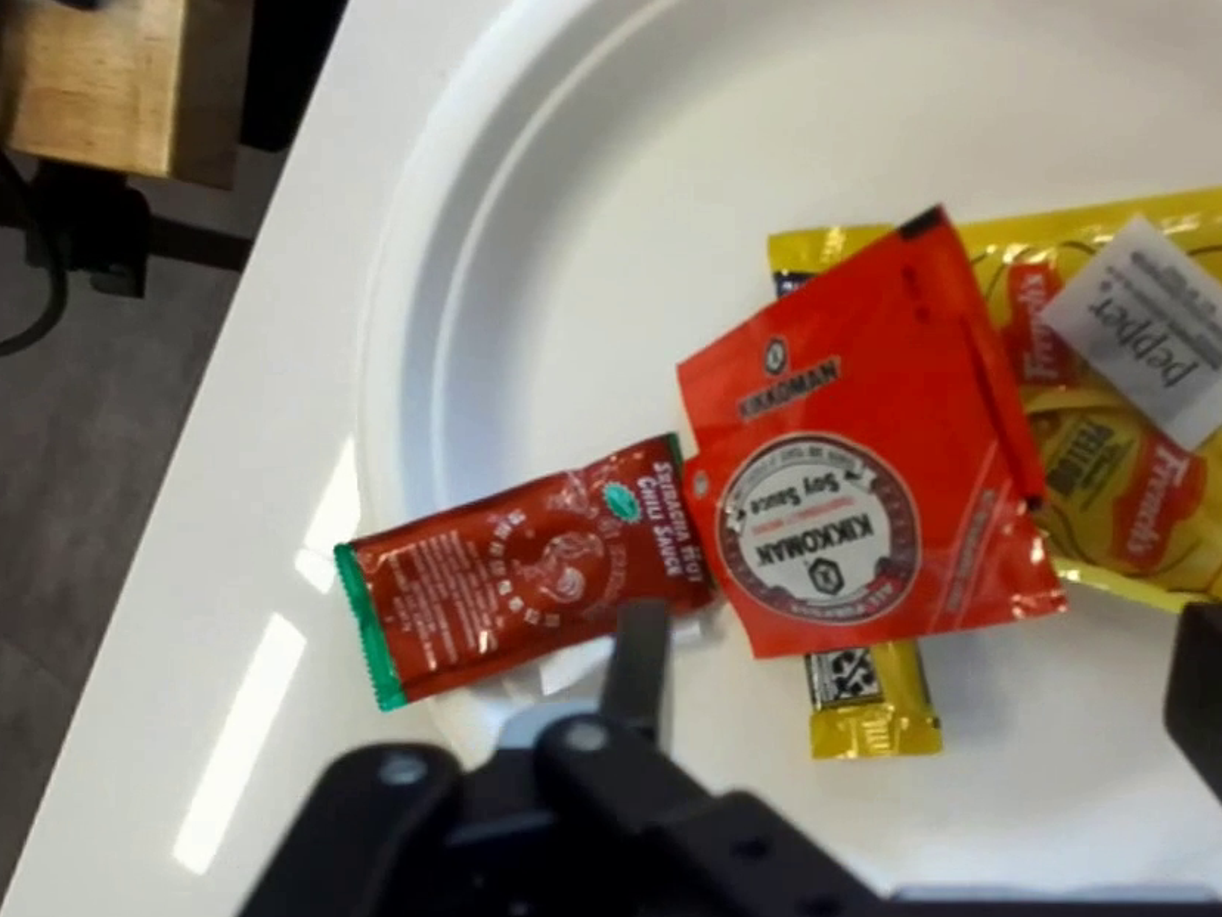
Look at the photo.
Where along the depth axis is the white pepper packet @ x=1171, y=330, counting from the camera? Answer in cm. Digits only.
19.6
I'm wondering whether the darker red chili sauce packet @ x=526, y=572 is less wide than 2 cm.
No
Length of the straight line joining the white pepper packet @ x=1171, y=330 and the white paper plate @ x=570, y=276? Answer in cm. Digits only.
12.1
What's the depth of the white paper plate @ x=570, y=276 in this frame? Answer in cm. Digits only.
23.3
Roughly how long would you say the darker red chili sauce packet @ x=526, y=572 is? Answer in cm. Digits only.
7.4
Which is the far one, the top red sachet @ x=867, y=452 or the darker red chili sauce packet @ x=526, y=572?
darker red chili sauce packet
